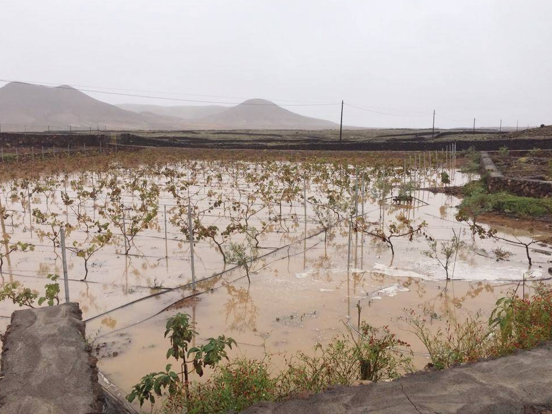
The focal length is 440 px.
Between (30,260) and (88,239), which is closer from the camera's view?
(30,260)

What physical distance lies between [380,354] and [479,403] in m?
1.40

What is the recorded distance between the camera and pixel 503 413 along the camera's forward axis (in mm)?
3604

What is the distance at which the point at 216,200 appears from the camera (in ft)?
53.2

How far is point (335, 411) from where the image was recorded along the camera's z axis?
3.64m

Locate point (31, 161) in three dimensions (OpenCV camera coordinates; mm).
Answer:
(-16357, -3046, 28959)

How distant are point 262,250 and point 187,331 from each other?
219 inches

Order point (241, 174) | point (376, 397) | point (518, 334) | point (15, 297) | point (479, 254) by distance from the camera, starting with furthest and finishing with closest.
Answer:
point (241, 174)
point (479, 254)
point (15, 297)
point (518, 334)
point (376, 397)

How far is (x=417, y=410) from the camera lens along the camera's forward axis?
11.8 feet

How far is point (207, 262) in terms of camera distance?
9.11 m

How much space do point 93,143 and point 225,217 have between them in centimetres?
3006

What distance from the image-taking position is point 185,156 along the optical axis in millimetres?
33345

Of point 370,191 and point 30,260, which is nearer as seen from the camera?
point 30,260

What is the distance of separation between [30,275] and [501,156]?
2555 cm

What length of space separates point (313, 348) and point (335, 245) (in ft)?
15.8

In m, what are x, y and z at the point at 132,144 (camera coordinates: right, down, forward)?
(-13.24, -5.72, 39.96)

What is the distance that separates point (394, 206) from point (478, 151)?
19.1 metres

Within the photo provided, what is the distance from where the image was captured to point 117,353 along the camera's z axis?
17.8 ft

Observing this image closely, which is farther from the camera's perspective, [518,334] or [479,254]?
[479,254]

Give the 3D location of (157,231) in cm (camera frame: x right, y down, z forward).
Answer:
(-318, 65, 1161)

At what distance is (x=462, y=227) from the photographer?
11970 mm

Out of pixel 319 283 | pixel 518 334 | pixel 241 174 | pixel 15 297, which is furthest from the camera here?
pixel 241 174

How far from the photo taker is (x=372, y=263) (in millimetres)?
8840
